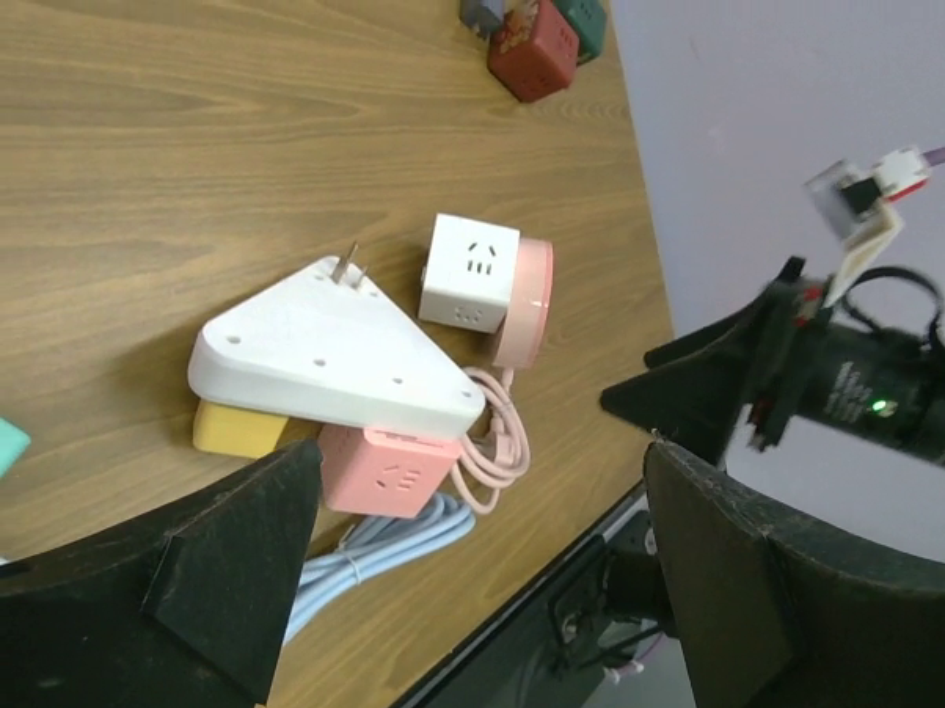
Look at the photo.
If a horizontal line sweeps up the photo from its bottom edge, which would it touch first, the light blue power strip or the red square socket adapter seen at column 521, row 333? The light blue power strip.
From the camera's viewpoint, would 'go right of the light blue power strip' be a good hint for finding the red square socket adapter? Yes.
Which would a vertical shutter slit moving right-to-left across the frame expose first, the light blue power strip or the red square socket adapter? The red square socket adapter.
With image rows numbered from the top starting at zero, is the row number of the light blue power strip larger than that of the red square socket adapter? Yes.
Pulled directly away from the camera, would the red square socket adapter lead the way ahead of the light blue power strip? Yes.
